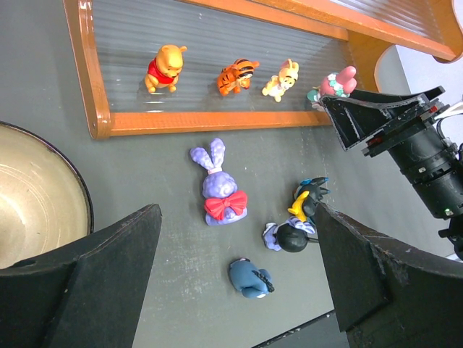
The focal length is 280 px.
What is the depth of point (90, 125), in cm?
25.1
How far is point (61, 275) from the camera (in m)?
0.068
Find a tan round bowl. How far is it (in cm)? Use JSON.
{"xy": [29, 196], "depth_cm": 19.7}
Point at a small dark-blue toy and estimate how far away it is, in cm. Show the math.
Pixel: (251, 278)
Edge pixels: (240, 258), (260, 297)
Size in the image = sqrt((260 - 240)**2 + (297 - 258)**2) = 44 px
Real size ~ 4.3 cm
Distance = focal length * real size / size in the image = 280 * 4.3 / 44 = 27.4 cm
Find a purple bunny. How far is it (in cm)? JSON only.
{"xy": [218, 186], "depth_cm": 28.5}
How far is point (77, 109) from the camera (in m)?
0.256
